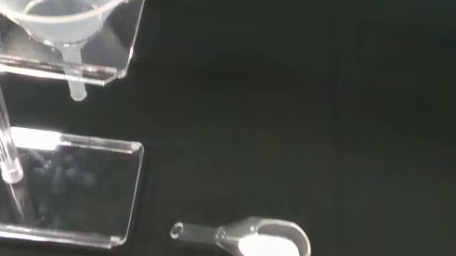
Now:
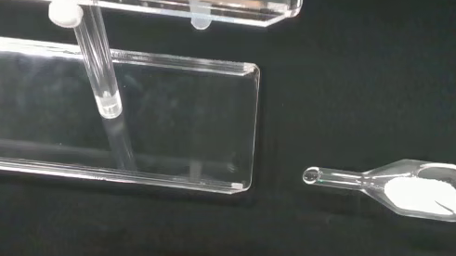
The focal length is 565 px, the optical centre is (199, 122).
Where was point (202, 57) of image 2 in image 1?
[98, 137]
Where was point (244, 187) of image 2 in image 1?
[121, 240]
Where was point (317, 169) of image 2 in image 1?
[181, 225]
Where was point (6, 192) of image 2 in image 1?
out of view
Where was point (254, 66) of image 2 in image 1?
[139, 144]
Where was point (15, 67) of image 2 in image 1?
out of view
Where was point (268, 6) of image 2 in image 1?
[106, 69]
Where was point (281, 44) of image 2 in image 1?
[166, 129]
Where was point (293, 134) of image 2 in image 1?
[168, 200]
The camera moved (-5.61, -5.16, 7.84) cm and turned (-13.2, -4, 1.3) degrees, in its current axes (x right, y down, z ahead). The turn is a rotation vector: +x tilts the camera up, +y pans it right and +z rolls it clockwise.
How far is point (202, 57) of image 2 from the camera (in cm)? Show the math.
In image 1: (98, 137)
Lens distortion: small
Corrected for the turn = (98, 137) rotated by (13.2, 4, -1.3) degrees = (136, 8)
Shift in x = 136 - 202 = -66 px
Pixels from centre = 136 - 199 = -63 px
Depth = (focal length * move right - pixels from centre * move ahead) / shift = (565 * (-5.61) - (-63) * 7.84) / (-66) = (-3169.65 - (-493.92)) / (-66) = -2675.73 / (-66) = 40.5 cm
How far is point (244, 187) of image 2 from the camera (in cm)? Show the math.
In image 1: (121, 240)
Lens distortion: small
Corrected for the turn = (121, 240) rotated by (13.2, 4, -1.3) degrees = (163, 109)
Shift in x = 163 - 244 = -81 px
Pixels from centre = 163 - 199 = -36 px
Depth = (focal length * move right - pixels from centre * move ahead) / shift = (565 * (-5.61) - (-36) * 7.84) / (-81) = (-3169.65 - (-282.24)) / (-81) = -2887.41 / (-81) = 35.6 cm
